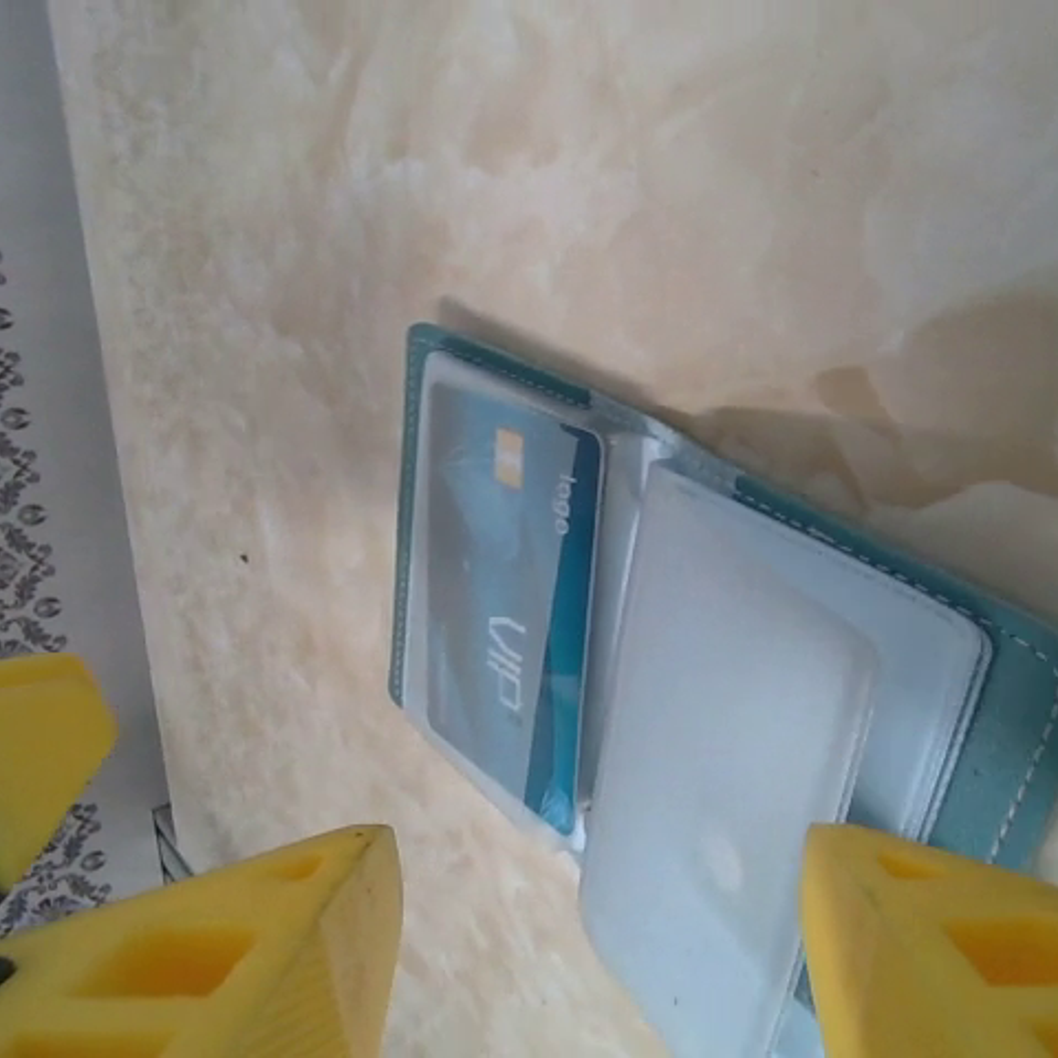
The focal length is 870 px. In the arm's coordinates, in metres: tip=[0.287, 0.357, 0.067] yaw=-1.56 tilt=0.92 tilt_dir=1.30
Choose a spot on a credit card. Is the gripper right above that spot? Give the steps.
Credit card: pixel (508, 609)
Where the gripper would land: (827, 757)
Gap right in the picture ~ -0.080 m
Gap up in the picture ~ 0.001 m
Picture right, in the arm's axes = (cos(yaw), sin(yaw)) = (cos(-1.56), sin(-1.56)) = (0.011, -1.000)
Picture up, in the arm's axes = (-sin(yaw), cos(yaw)) = (1.000, 0.011)
Move = gap right * picture right + gap up * picture up = -0.080 * (0.011, -1.000) + 0.001 * (1.000, 0.011) = (0.000, 0.080) m
Target = tip + move = (0.287, 0.357) + (0.000, 0.080) = (0.287, 0.437) m
Distance to move = sqrt(0.000**2 + 0.080**2) = 0.080 m
Lined up (within 0.02 m)? 0.080 >= 0.02, so no
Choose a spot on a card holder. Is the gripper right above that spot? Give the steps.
Card holder: pixel (1034, 717)
Where the gripper would land: (827, 757)
Gap right in the picture ~ 0.025 m
Gap up in the picture ~ 0.014 m
Picture right, in the arm's axes = (cos(yaw), sin(yaw)) = (cos(-1.56), sin(-1.56)) = (0.011, -1.000)
Picture up, in the arm's axes = (-sin(yaw), cos(yaw)) = (1.000, 0.011)
Move = gap right * picture right + gap up * picture up = 0.025 * (0.011, -1.000) + 0.014 * (1.000, 0.011) = (0.014, -0.025) m
Target = tip + move = (0.287, 0.357) + (0.014, -0.025) = (0.301, 0.332) m
Distance to move = sqrt(0.014**2 + (-0.025)**2) = 0.029 m
Lined up (within 0.02 m)? 0.029 >= 0.02, so no
